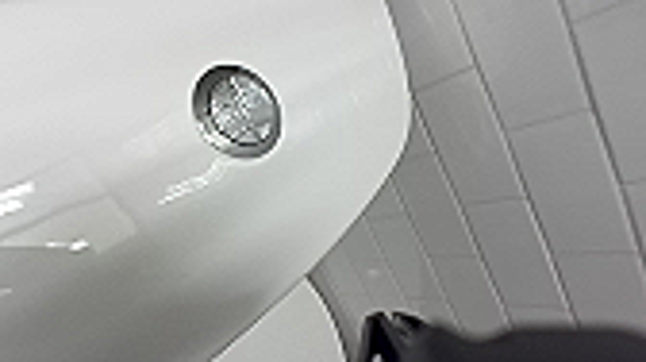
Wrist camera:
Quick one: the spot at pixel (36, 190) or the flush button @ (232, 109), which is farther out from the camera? That would be the flush button @ (232, 109).
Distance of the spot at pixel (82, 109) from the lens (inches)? About 6.0 inches from the camera.
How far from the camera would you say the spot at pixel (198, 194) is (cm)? That's 18.1 centimeters.
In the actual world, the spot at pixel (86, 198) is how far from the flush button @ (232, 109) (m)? Around 0.090 meters.
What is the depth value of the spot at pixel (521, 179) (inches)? Maybe 14.6 inches.
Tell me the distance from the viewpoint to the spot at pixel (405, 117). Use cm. 32.5 centimeters or so.
